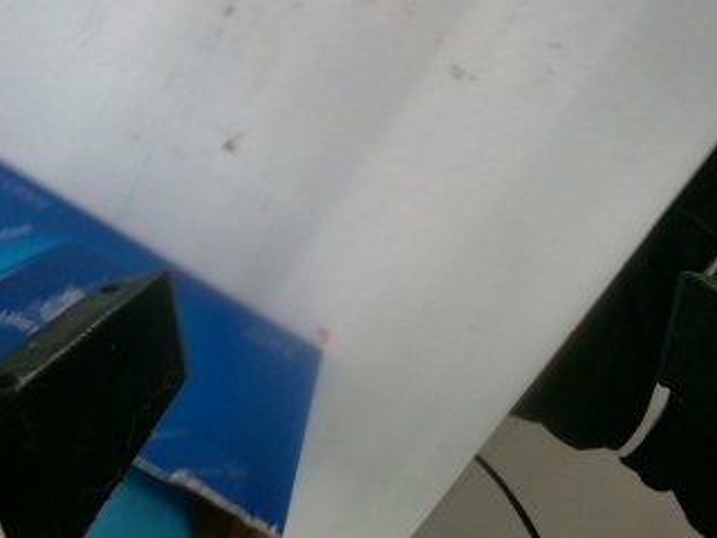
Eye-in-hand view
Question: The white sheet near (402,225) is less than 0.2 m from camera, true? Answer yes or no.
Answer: No

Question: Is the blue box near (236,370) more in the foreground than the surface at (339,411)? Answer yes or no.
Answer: Yes

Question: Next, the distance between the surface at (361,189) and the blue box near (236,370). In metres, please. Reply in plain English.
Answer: Somewhere around 0.133 m.

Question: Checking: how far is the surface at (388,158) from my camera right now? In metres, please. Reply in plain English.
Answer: About 0.301 m from the camera.

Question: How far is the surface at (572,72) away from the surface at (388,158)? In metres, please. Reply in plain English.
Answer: Straight line: 0.121 m.

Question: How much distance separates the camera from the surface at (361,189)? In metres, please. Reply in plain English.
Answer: 0.307 m.

